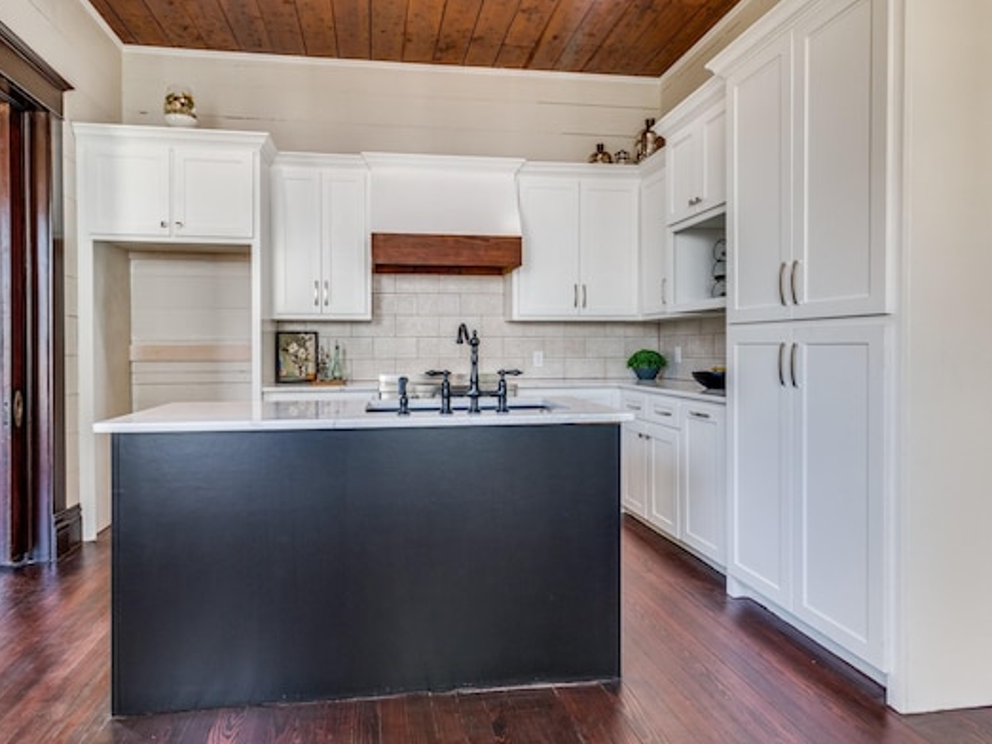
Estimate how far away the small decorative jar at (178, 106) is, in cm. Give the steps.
Endpoints: (181, 90), (181, 127)
Real size ≈ 21.7 cm
Size in pixels = 127 − 90 = 37 px
Focal length ≈ 660 px
Depth = focal length × real size / size in pixels = 660 × 21.7 / 37 = 387.1 cm
